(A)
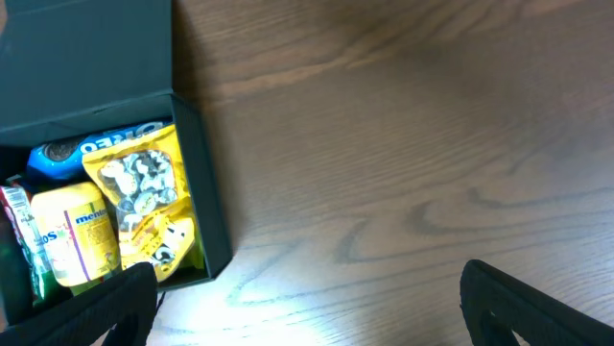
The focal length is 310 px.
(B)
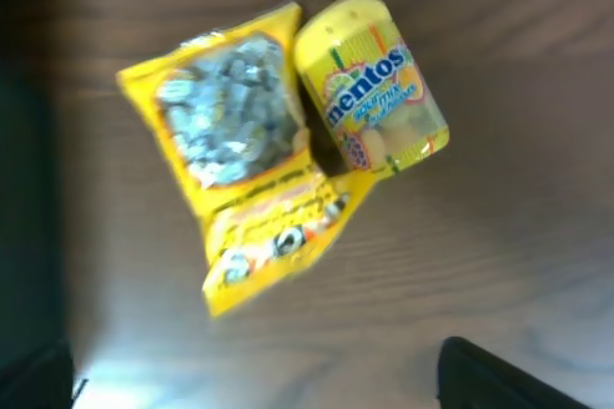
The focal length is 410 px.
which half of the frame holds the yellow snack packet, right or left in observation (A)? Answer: left
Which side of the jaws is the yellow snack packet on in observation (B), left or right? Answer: left
